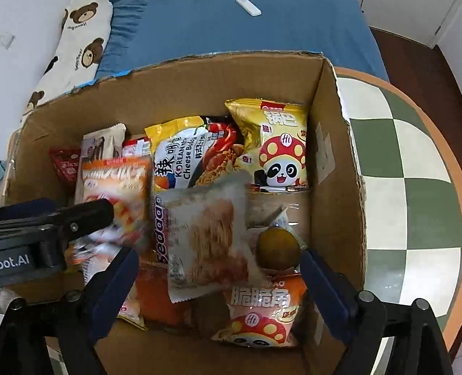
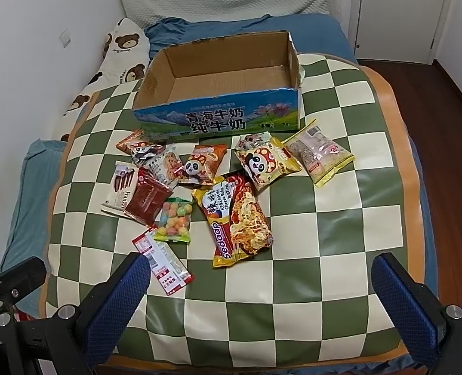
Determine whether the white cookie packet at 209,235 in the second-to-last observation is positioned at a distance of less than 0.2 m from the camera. Yep
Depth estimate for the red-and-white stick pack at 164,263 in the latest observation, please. About 0.479 m
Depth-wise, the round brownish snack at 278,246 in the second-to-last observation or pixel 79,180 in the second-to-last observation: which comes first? The round brownish snack at 278,246 in the second-to-last observation
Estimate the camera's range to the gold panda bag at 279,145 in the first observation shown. About 0.174 m
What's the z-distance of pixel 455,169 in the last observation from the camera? About 1.233 m
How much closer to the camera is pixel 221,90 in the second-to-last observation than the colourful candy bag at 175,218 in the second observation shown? 0.334 m
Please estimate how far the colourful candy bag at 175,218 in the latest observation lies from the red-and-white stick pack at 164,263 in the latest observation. About 0.092 m
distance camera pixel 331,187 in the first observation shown About 0.152 m
